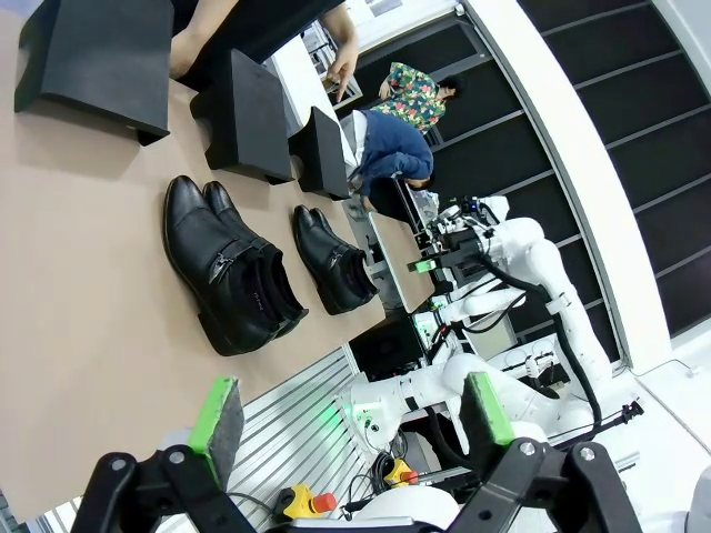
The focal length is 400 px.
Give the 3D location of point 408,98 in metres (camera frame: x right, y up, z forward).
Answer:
(0.442, 1.446, 3.109)

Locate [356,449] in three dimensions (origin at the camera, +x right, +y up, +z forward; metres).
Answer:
(0.003, -0.490, 1.049)

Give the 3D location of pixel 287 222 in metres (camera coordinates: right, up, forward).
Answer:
(-0.153, 0.113, 0.895)

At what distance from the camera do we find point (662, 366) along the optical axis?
12.072 feet

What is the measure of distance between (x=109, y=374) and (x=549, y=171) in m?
5.152

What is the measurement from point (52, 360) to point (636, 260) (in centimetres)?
513.2

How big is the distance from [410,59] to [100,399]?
5539 millimetres

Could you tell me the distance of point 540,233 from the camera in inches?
35.61

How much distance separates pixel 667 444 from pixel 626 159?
10.535ft

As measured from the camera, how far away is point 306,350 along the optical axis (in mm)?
755

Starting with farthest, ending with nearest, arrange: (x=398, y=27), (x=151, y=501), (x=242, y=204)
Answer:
(x=398, y=27), (x=242, y=204), (x=151, y=501)

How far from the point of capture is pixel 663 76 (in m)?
3.501

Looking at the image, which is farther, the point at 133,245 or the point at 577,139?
the point at 577,139

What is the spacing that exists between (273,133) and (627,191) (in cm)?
466.6

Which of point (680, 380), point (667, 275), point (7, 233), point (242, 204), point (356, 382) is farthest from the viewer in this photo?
point (667, 275)

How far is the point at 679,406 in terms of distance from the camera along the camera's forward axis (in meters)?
2.778

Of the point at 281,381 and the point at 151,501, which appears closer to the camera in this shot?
the point at 151,501

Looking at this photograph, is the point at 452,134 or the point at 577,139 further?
the point at 452,134

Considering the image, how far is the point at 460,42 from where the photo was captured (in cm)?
464.2

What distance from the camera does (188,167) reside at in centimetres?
62.1

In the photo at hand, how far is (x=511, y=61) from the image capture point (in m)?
4.296

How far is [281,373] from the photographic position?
0.645 m

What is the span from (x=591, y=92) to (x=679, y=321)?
301.0 centimetres
